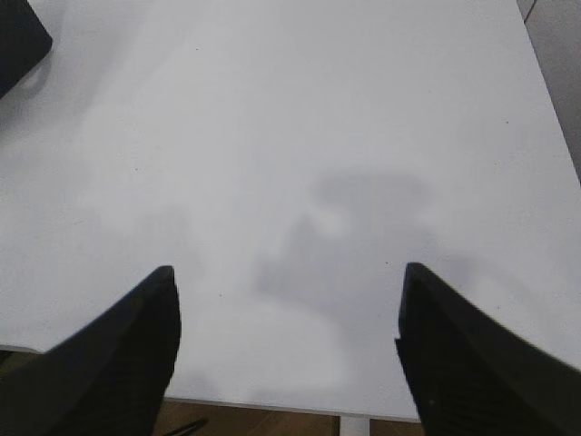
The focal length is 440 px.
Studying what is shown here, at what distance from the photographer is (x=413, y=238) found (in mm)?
388

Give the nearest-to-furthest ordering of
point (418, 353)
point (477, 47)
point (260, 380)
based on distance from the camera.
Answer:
point (418, 353) → point (260, 380) → point (477, 47)

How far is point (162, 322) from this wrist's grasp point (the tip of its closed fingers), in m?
0.034

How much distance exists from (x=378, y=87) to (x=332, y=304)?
0.821 ft

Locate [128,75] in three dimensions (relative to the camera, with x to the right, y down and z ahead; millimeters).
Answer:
(-176, -135, 482)

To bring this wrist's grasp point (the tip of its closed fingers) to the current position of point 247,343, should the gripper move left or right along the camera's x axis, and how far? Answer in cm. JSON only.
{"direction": "left", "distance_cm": 3.3}

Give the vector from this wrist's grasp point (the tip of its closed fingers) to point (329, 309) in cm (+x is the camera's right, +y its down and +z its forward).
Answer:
(3.1, 6.0, 23.2)

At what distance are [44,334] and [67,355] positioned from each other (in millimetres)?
308

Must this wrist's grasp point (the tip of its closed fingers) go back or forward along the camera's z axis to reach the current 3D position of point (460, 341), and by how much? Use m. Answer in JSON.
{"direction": "back", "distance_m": 0.037}

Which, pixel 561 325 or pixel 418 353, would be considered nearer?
pixel 418 353

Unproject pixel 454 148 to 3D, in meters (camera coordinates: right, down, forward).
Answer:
(0.159, -0.052, 0.441)

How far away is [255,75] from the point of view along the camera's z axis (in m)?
0.490

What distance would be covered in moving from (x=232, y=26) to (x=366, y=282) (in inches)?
13.65

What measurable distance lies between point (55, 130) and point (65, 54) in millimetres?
109

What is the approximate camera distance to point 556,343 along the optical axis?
342mm

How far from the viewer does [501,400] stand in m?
0.069

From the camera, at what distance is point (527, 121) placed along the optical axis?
46.2 cm

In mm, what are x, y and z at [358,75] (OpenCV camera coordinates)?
(72, -139, 494)

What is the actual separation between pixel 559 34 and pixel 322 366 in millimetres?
522

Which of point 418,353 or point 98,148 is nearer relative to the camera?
point 418,353

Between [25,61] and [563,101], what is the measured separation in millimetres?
636

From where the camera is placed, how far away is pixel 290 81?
48.7cm

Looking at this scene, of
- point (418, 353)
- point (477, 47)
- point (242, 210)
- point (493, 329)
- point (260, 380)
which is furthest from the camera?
point (477, 47)

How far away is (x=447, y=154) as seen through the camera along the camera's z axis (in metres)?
0.437

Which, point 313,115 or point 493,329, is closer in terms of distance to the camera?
point 493,329

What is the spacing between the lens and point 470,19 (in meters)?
0.551

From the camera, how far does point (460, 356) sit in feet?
0.276
